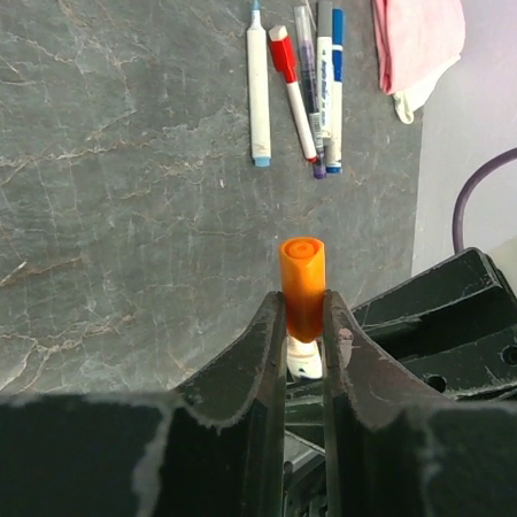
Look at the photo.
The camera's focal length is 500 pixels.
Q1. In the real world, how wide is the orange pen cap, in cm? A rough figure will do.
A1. 1

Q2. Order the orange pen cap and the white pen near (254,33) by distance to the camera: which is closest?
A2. orange pen cap

